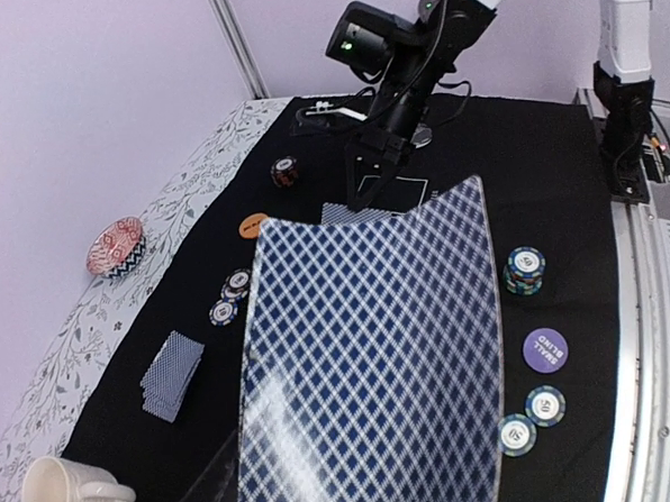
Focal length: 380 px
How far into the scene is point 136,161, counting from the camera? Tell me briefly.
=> Estimated at 0.642 m.
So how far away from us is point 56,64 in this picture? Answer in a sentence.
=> The depth is 0.454 m.
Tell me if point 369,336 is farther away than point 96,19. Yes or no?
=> no
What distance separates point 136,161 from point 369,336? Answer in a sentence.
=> It's about 0.702 m.
